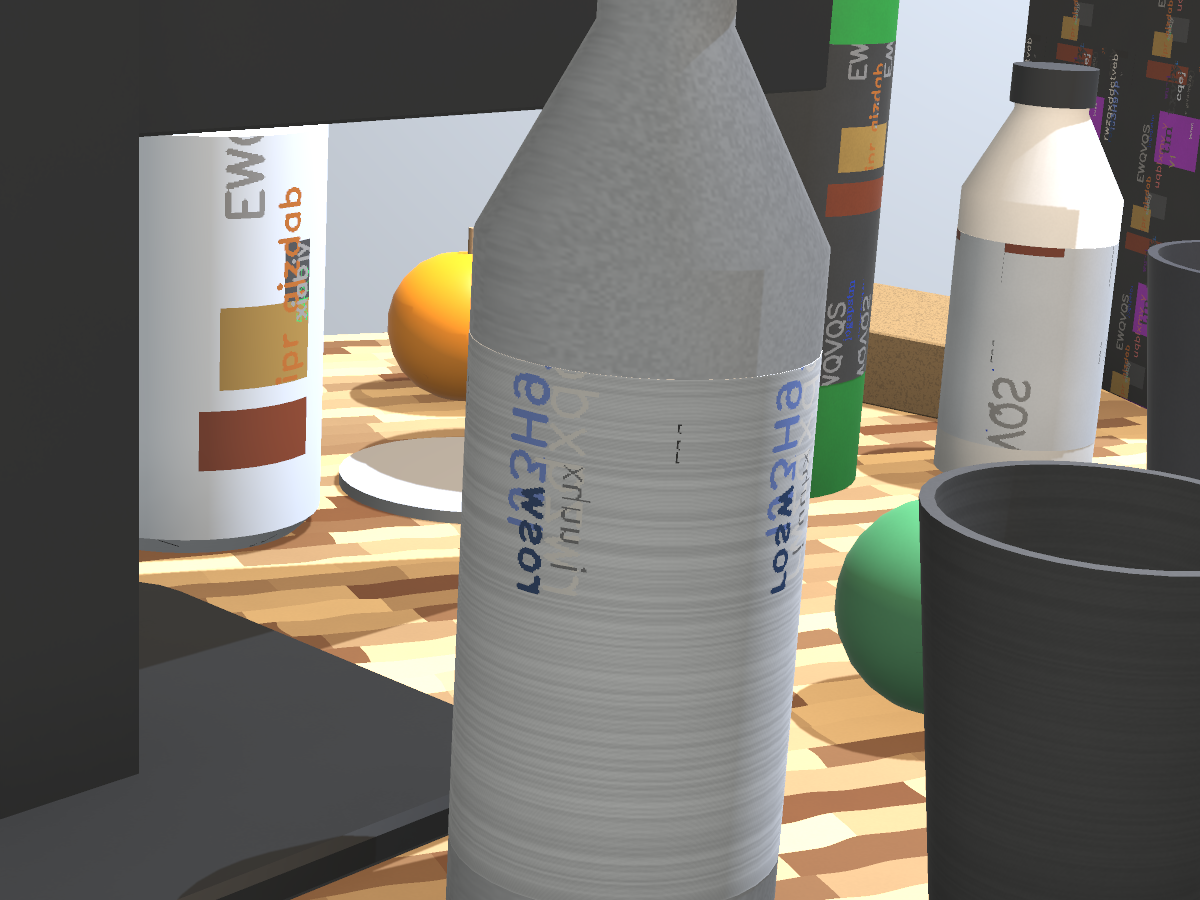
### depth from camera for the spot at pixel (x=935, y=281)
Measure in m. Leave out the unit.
3.57

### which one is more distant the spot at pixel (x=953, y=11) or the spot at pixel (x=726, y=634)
spot at pixel (x=953, y=11)

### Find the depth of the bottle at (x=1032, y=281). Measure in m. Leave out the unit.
0.75

